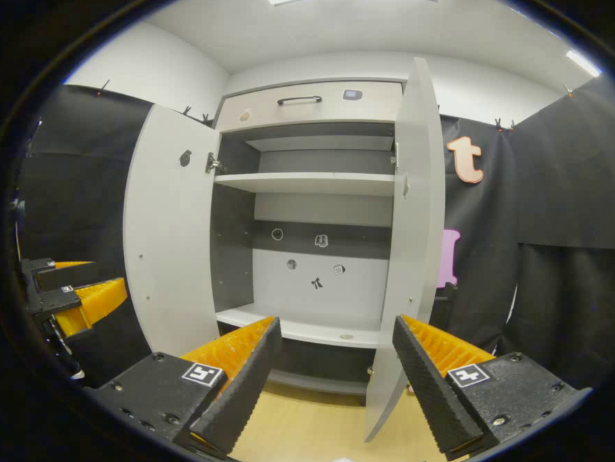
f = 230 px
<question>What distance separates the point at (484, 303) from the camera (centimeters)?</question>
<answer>78.9cm</answer>
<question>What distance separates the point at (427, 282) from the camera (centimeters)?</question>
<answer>19.3cm</answer>
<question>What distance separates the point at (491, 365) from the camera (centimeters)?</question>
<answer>5.2cm</answer>
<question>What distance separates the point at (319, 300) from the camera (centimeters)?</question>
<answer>81.5cm</answer>
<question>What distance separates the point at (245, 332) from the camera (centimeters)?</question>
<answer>12.5cm</answer>
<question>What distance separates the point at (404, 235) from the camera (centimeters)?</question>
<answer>32.5cm</answer>
